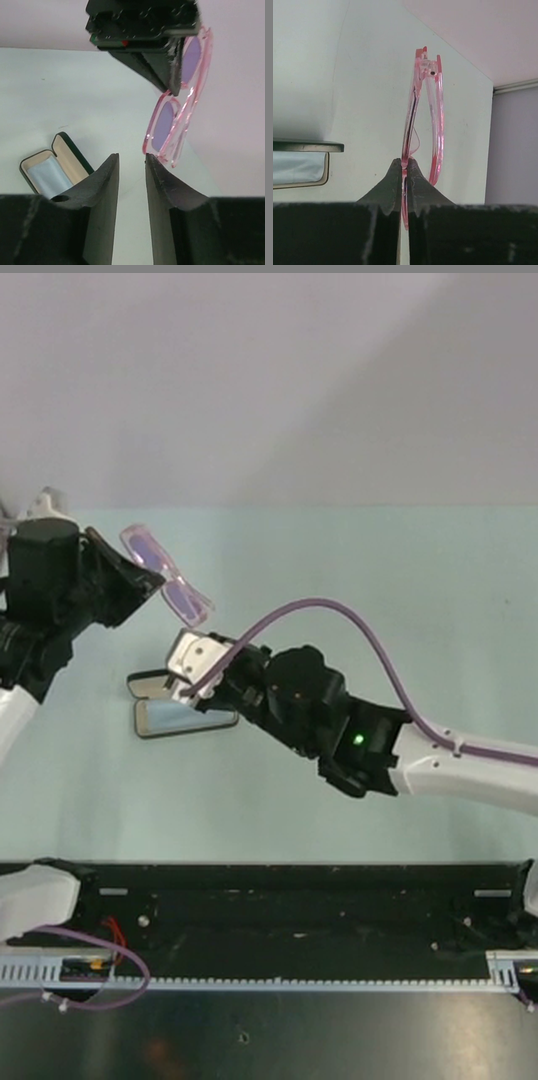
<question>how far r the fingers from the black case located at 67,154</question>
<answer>27.4 cm</answer>
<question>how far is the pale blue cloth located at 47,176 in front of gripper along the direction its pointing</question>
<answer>11.7 cm</answer>
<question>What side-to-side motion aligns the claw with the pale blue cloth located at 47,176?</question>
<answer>left 16.4 cm</answer>
